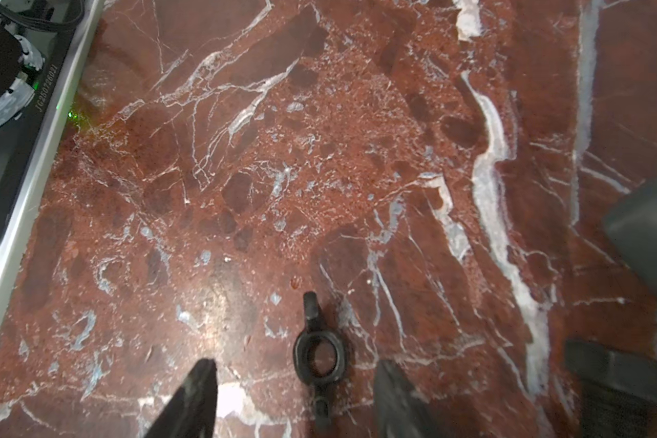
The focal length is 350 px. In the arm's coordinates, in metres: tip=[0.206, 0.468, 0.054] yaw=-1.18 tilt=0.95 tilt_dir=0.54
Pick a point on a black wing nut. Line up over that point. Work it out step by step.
Black wing nut: pixel (318, 355)
Spot straight below the gripper: (308, 372)
Error right in the picture ~ 0.004 m
Error up in the picture ~ 0.006 m
Picture right, in the arm's axes = (cos(yaw), sin(yaw)) = (cos(-1.18), sin(-1.18)) = (0.381, -0.925)
Picture up, in the arm's axes = (-sin(yaw), cos(yaw)) = (0.925, 0.381)
Move = error right * picture right + error up * picture up = 0.004 * (0.381, -0.925) + 0.006 * (0.925, 0.381) = (0.007, -0.001) m
Goal = tip + move = (0.206, 0.468) + (0.007, -0.001) = (0.213, 0.467) m
Distance to move = sqrt(0.007**2 + (-0.001)**2) = 0.007 m
Lined up already (within 0.02 m)? 0.007 < 0.02, so yes
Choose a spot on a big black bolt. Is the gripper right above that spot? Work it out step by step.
Big black bolt: pixel (616, 395)
Spot straight below the gripper: (308, 372)
Error right in the picture ~ 0.089 m
Error up in the picture ~ -0.005 m
Picture right, in the arm's axes = (cos(yaw), sin(yaw)) = (cos(-1.18), sin(-1.18)) = (0.381, -0.925)
Picture up, in the arm's axes = (-sin(yaw), cos(yaw)) = (0.925, 0.381)
Move = error right * picture right + error up * picture up = 0.089 * (0.381, -0.925) + (-0.005) * (0.925, 0.381) = (0.029, -0.084) m
Goal = tip + move = (0.206, 0.468) + (0.029, -0.084) = (0.235, 0.384) m
Distance to move = sqrt(0.029**2 + (-0.084)**2) = 0.089 m
Lined up (within 0.02 m)? 0.089 >= 0.02, so no
